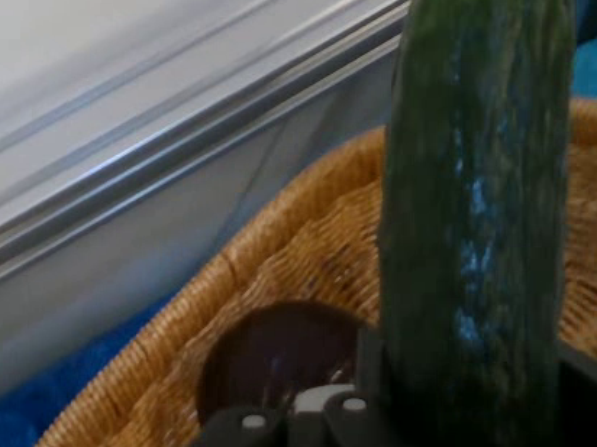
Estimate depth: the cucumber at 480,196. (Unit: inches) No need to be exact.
~5 inches
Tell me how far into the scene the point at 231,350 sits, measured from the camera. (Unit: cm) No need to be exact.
~32 centimetres
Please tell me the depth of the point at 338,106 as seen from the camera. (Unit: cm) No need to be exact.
~60 centimetres
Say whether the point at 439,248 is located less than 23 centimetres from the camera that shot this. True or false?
True
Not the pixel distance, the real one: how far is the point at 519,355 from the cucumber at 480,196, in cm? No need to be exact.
~3 centimetres
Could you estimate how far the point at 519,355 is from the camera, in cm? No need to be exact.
~14 centimetres
